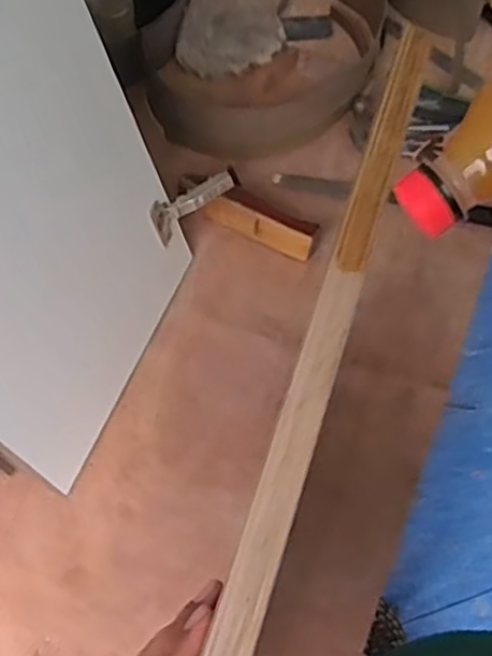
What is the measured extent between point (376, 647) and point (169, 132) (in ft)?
3.064

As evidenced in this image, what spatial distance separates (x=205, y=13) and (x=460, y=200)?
92.6cm

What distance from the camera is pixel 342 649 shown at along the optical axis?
697 millimetres

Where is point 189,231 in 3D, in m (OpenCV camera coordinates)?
(-0.072, -0.121, 0.901)

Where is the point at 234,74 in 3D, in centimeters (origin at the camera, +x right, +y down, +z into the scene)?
(-1.7, -36.5, 105.1)

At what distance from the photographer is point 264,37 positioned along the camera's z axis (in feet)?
3.566

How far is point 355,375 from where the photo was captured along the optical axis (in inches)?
33.31

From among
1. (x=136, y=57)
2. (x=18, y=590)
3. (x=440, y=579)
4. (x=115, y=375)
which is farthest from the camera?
(x=440, y=579)

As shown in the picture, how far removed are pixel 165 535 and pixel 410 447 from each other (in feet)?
0.995

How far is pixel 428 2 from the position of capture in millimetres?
1067

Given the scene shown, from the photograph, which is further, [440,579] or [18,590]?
[440,579]

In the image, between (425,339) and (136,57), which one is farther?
(136,57)

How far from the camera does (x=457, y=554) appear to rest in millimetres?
1339

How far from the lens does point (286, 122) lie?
3.448ft

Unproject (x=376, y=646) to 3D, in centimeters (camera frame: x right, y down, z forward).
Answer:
(23.3, 56.8, 122.0)

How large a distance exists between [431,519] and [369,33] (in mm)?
873

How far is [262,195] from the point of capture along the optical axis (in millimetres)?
943

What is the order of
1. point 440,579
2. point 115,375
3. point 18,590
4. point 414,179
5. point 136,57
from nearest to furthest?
point 414,179, point 18,590, point 115,375, point 136,57, point 440,579

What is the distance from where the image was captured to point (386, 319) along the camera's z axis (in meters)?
0.882

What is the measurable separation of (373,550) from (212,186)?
0.443 m

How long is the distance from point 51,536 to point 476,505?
0.931 metres

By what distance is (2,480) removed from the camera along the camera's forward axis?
75.9cm
